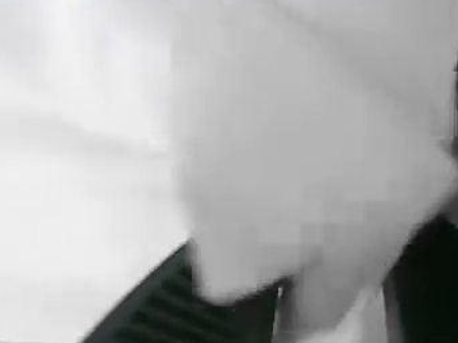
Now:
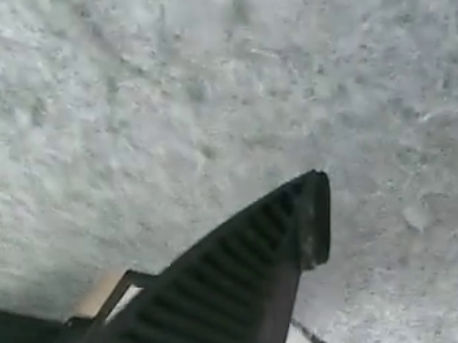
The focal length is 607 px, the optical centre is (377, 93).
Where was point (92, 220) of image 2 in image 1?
hidden
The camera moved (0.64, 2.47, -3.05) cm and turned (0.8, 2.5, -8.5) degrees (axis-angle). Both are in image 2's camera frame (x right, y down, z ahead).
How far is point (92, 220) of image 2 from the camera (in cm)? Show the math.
Same point in image 1: hidden, so can't triangulate
Depth by eye ~ 23.4 cm
